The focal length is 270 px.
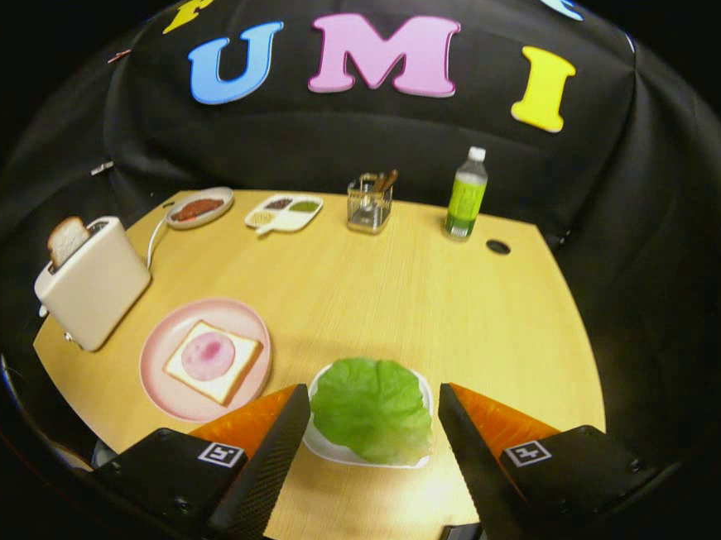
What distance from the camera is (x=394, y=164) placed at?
679 mm

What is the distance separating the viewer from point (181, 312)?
34.6 centimetres

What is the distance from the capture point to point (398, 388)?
26.8 centimetres

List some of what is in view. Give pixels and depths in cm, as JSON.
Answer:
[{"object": "leafy greens", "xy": [372, 411], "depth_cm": 24.8}]

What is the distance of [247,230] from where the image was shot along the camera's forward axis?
57.4 centimetres

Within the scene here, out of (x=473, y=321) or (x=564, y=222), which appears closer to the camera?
(x=473, y=321)

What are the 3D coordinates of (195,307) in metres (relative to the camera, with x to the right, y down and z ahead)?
(-0.254, 0.062, 0.359)

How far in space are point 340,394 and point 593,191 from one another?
36.98 inches

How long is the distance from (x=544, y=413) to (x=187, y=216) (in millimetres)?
869

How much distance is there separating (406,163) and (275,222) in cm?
38.4

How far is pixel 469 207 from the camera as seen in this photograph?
489mm

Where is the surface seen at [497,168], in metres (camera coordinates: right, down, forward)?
(0.370, -0.327, 0.629)

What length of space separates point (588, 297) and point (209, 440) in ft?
3.354

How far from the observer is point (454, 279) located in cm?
43.5

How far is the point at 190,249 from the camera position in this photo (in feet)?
1.709

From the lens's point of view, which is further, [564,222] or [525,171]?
[564,222]

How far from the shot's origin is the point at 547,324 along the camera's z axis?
0.349 m

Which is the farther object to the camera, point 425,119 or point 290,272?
point 425,119
